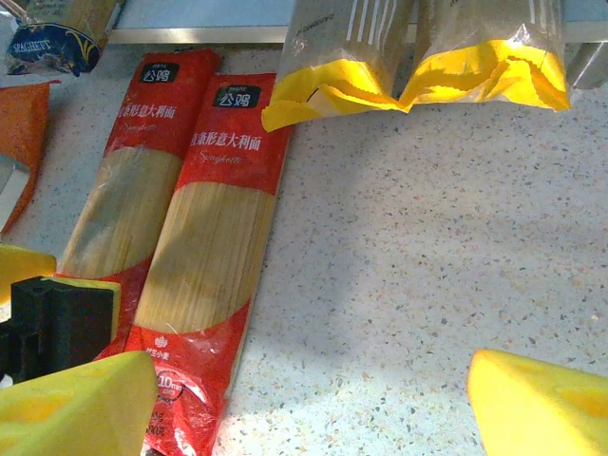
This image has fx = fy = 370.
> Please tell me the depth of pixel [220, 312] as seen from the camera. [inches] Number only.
9.7
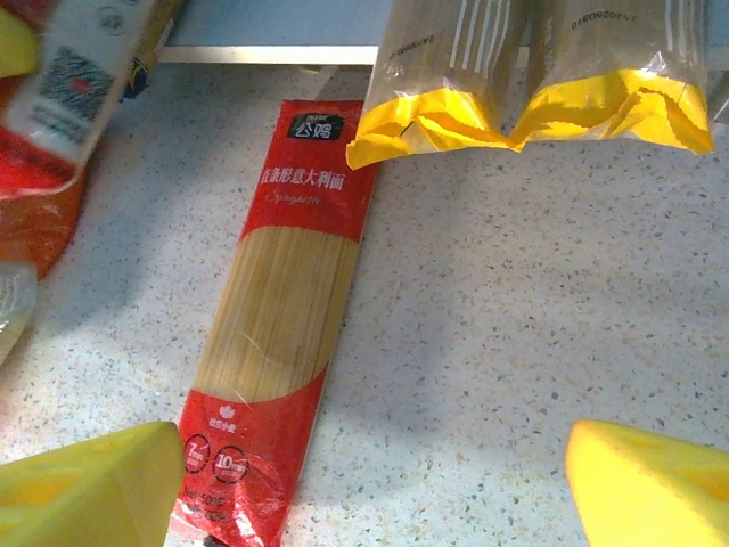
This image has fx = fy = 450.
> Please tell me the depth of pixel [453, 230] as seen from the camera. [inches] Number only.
11.1
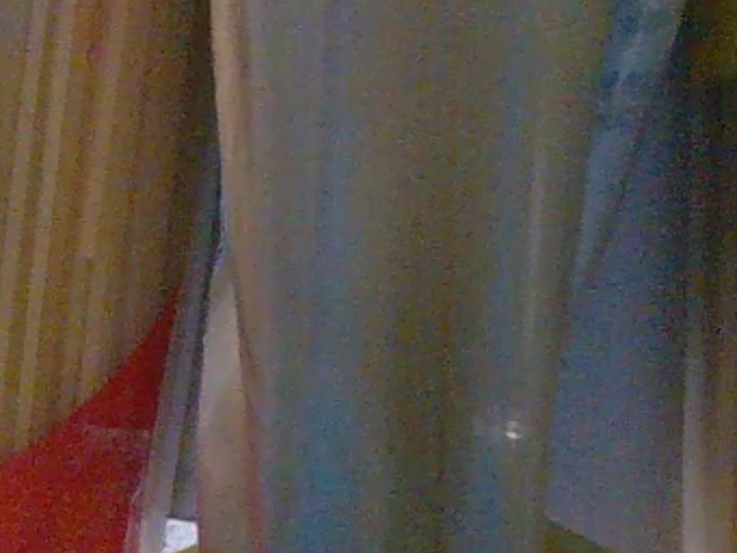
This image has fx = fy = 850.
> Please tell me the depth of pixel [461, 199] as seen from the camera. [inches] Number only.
2.4
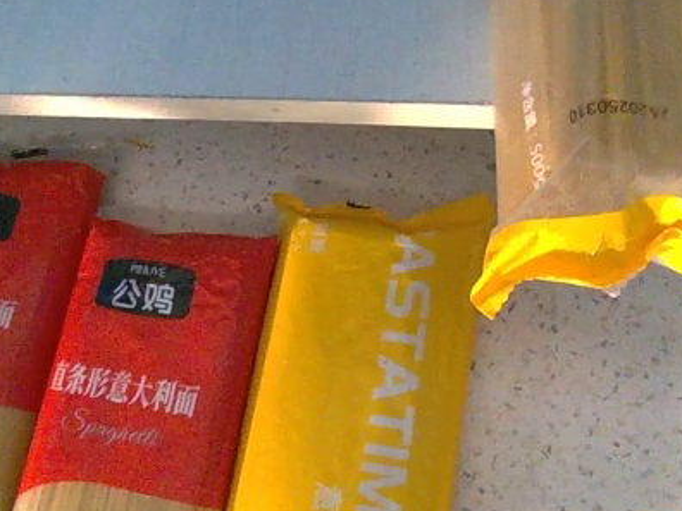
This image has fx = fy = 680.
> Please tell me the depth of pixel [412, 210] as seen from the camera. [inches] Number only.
11.2
